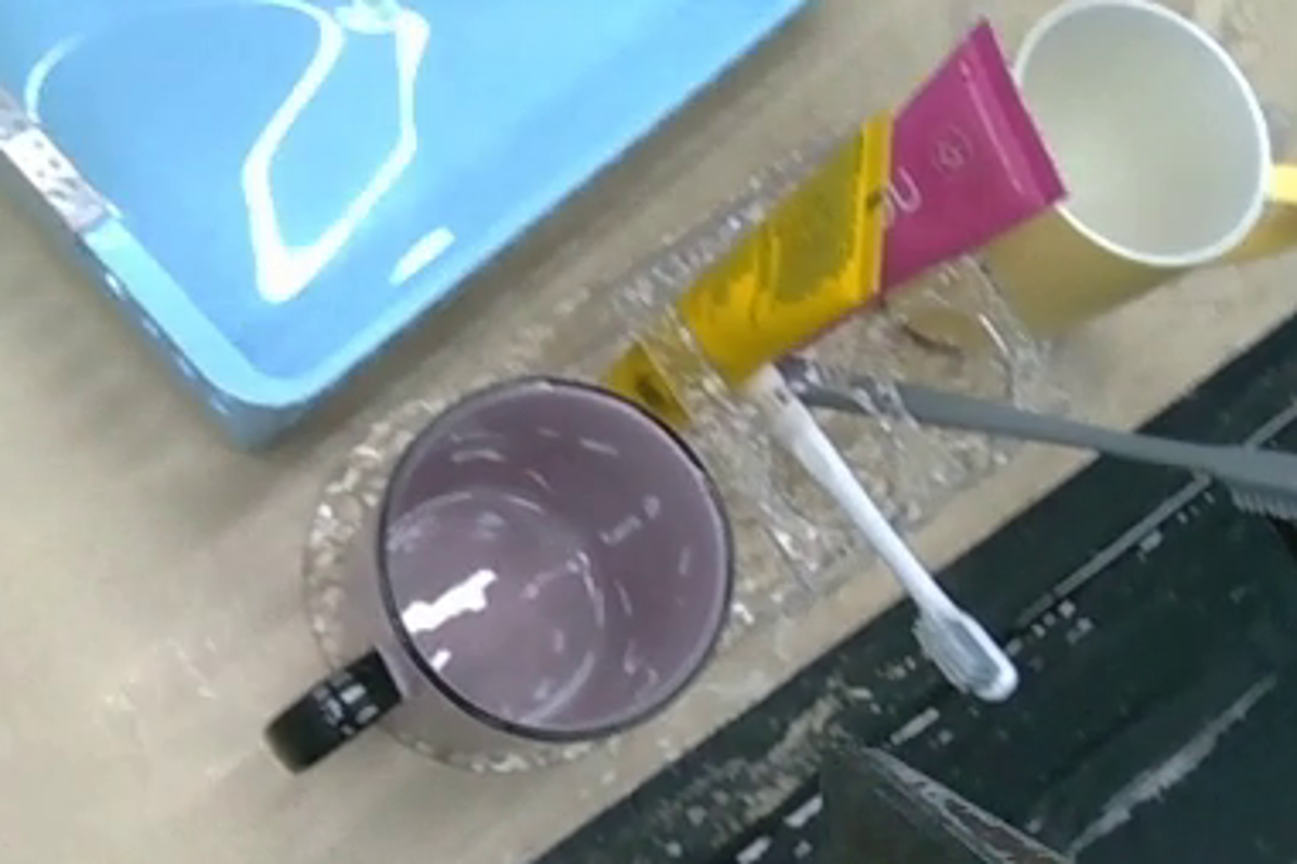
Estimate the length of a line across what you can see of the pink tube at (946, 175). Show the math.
Actual size ≈ 4.0 cm
Edge pixels: (911, 101), (981, 249)
Apparent size = √((981 − 911)² + (249 − 101)²) = 164 px
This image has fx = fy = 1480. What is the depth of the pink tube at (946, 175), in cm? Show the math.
Depth = focal length × actual size ÷ apparent size = 1480 × 4.0 ÷ 164 = 36.1 cm
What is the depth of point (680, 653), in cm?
36.5
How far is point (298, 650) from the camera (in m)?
0.427
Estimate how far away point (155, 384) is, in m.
0.434
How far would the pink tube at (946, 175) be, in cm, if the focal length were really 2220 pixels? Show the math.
Depth = focal length × actual size ÷ apparent size = 2220 × 4.0 ÷ 164 = 54.1 cm
